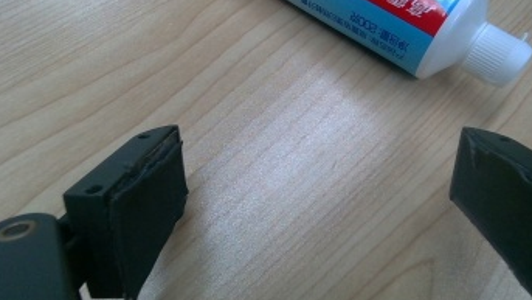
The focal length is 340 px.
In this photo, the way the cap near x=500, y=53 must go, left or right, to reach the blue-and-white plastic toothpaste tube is left.
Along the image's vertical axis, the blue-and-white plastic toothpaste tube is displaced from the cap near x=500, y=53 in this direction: up.
